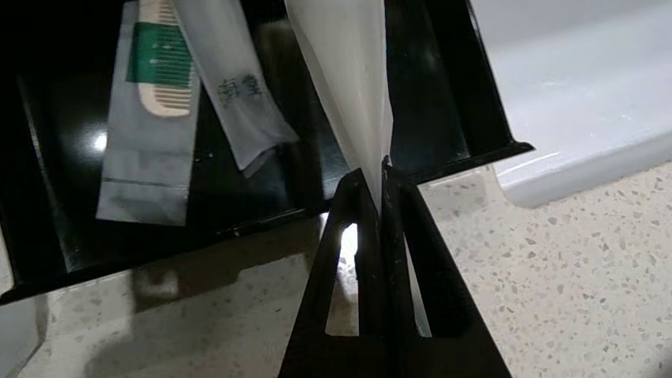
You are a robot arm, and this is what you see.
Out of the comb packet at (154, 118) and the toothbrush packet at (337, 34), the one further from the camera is the comb packet.
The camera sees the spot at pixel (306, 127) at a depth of 0.237 meters.
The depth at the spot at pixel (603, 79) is 0.409 meters.
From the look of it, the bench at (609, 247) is 0.260 meters from the camera.
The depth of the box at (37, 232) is 0.204 meters.
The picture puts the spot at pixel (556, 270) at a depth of 0.256 meters.
